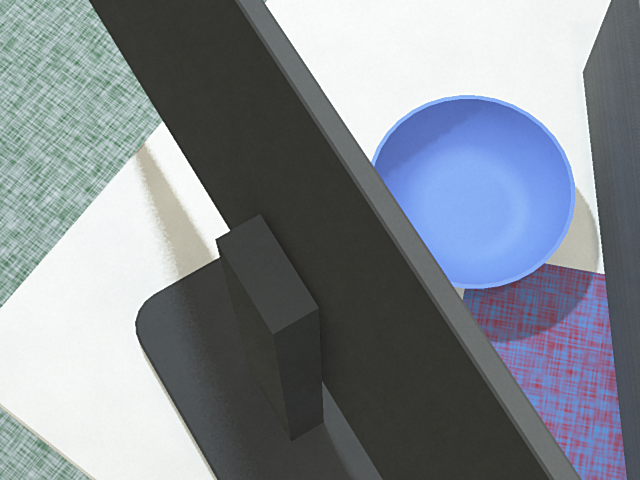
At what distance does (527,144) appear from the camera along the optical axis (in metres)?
0.918

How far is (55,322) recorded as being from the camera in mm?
904

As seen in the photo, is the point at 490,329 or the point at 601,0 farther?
the point at 601,0

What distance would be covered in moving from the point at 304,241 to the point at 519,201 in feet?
1.293

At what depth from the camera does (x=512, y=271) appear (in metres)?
0.883

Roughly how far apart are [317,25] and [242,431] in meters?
0.314

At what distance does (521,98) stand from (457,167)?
0.076 meters

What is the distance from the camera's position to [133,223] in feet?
3.042

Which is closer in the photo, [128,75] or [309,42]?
[309,42]

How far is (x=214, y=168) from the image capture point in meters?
0.709

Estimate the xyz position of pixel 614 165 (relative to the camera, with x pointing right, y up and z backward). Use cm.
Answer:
(19.6, 5.0, -86.7)

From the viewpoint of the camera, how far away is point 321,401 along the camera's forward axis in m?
0.803

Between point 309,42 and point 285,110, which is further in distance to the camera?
point 309,42

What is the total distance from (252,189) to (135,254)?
0.318m

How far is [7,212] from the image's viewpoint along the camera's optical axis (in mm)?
1636

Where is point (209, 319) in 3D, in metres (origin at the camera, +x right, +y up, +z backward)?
(-0.076, -0.054, -0.891)

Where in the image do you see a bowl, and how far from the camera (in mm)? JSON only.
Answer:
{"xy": [479, 187], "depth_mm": 927}

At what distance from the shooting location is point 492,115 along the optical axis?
920 mm
